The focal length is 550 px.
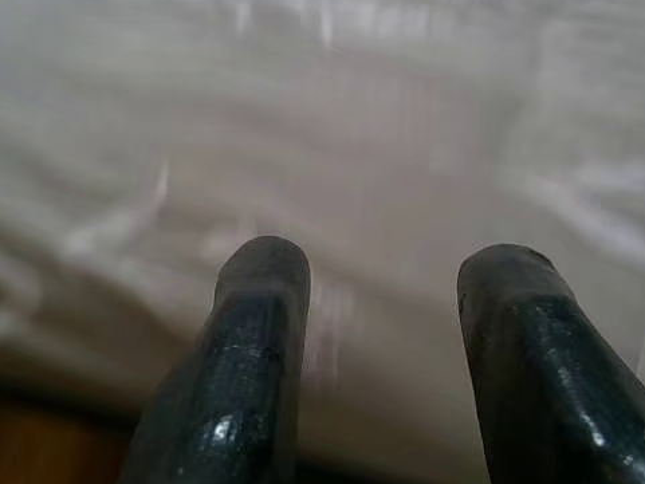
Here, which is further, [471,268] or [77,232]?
[77,232]

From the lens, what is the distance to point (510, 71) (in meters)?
0.340

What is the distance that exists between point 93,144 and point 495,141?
0.241 m

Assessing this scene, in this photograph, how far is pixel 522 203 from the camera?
0.302m

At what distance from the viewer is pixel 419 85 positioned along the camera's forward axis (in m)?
0.337

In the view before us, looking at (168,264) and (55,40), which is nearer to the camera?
(168,264)

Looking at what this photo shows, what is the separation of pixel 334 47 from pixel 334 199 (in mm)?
111

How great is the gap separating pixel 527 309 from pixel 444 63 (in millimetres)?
303

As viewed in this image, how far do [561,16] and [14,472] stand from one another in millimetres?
1011

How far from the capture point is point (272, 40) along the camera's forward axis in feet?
1.164

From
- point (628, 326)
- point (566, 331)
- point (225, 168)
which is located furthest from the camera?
point (225, 168)

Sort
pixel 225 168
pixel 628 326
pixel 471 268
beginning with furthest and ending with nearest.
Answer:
pixel 225 168 > pixel 628 326 > pixel 471 268

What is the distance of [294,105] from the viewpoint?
0.334 m

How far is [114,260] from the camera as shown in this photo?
0.303 meters

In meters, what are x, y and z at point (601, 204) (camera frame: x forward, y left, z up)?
(0.298, -0.158, 0.022)

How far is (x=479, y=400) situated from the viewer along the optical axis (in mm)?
89

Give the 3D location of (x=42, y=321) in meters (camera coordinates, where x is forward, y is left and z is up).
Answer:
(0.309, 0.157, -0.044)

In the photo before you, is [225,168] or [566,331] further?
[225,168]

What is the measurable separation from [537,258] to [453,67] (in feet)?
0.921

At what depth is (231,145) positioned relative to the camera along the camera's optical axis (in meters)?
0.325

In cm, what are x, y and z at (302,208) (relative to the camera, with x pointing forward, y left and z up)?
(30.7, 1.1, 1.9)

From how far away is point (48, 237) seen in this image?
31.0cm

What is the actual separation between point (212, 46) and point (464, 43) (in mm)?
165
